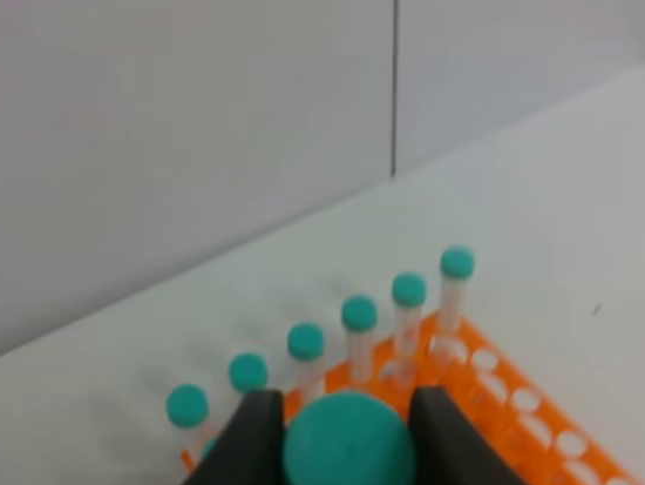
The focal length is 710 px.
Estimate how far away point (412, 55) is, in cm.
63.9
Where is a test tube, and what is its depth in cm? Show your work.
Position in the image: (346, 464)
Opposite edges: (283, 467), (414, 467)
Size in the image = 414 - 283 = 131 px
Real size ≈ 2.0 cm
Distance = focal length * real size / size in the image = 710 * 2.0 / 131 = 10.8 cm
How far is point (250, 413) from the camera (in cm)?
10.8
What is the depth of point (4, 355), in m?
0.589
